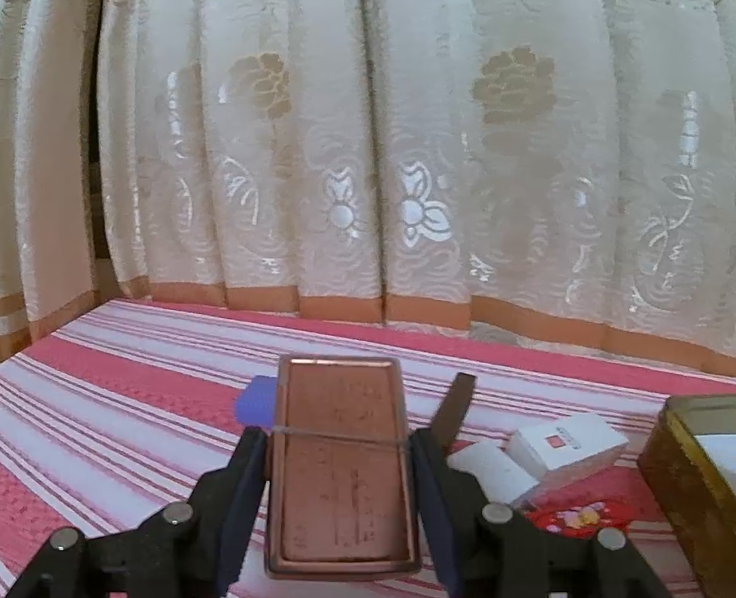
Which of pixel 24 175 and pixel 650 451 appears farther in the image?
pixel 24 175

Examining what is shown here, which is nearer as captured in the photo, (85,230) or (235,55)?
(235,55)

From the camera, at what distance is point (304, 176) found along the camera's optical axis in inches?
14.59

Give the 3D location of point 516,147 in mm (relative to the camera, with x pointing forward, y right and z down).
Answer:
(344, 143, -147)

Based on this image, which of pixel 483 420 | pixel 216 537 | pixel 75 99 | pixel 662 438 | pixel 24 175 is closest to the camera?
pixel 216 537

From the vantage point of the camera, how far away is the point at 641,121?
0.294 m

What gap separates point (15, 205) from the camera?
12.07 inches

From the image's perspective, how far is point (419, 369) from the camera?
1.127 feet

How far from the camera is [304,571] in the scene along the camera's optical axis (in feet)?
0.271

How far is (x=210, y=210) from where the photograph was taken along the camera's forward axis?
418 millimetres

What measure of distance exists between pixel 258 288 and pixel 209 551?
397 mm

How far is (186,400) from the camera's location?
27.7 cm

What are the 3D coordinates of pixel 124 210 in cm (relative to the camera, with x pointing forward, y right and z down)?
(44.1, -31.5, -12.5)

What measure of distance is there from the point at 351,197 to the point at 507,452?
0.264 m

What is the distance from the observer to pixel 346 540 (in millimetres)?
89

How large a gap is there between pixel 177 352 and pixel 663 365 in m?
0.527

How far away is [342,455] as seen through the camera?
0.106 meters

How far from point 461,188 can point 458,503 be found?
31.5 cm

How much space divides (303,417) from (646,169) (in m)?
0.394

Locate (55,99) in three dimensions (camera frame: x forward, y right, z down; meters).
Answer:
(0.325, -0.369, -0.260)

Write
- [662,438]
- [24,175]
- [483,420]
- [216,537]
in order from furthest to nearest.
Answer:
[24,175] > [483,420] > [662,438] > [216,537]

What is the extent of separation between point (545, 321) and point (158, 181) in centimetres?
45.8

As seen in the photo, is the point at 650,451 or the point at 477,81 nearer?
the point at 650,451
